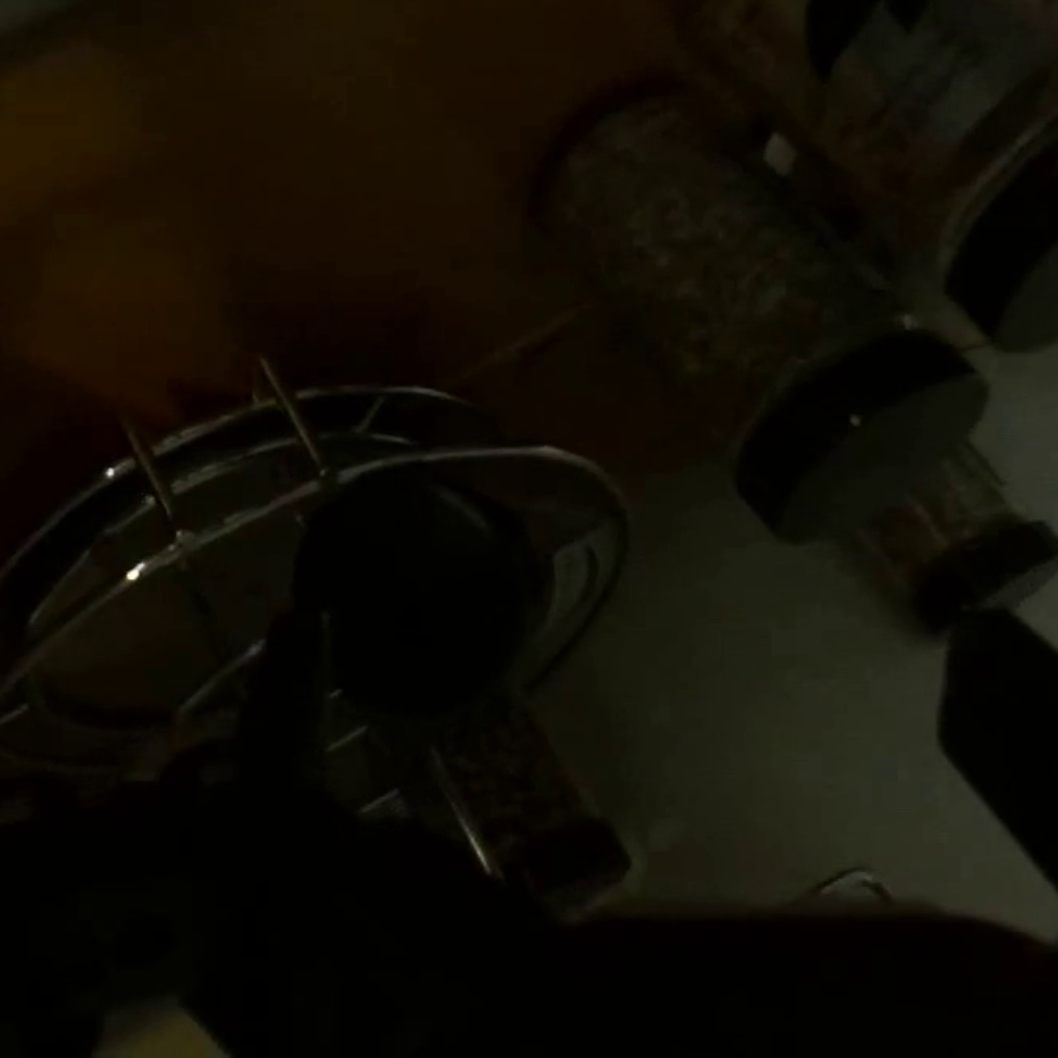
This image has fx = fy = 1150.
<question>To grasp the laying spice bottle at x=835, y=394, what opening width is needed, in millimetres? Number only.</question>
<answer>36</answer>
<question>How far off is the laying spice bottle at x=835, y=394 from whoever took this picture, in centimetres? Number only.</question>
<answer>19.3</answer>
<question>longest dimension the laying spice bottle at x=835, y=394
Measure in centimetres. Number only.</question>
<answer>9.7</answer>
